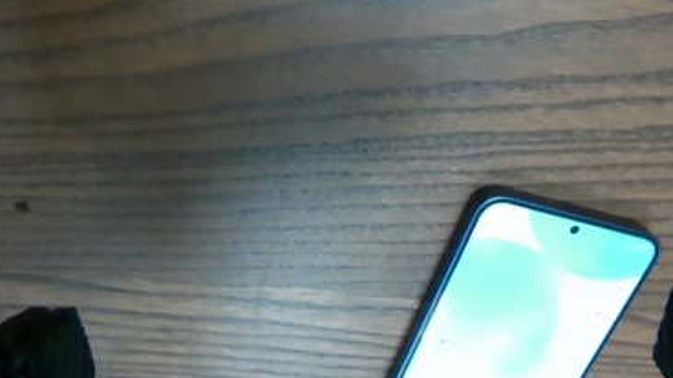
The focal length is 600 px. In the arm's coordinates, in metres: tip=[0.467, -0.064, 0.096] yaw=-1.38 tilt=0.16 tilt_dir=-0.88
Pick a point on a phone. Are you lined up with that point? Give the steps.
Phone: at (545, 265)
Going straight down, the gripper lands at: (307, 120)
Gap right in the picture: about 0.084 m
Gap up in the picture: about -0.056 m
Picture right, in the arm's axes = (cos(yaw), sin(yaw)) = (cos(-1.38), sin(-1.38)) = (0.190, -0.982)
Picture up, in the arm's axes = (-sin(yaw), cos(yaw)) = (0.982, 0.190)
Move = gap right * picture right + gap up * picture up = 0.084 * (0.190, -0.982) + (-0.056) * (0.982, 0.190) = (-0.039, -0.093) m
Target = tip + move = (0.467, -0.064) + (-0.039, -0.093) = (0.428, -0.157) m
Length of the move = sqrt((-0.039)^2 + (-0.093)^2) = 0.101 m
Lined up (within 0.02 m)? 0.101 >= 0.02, so no
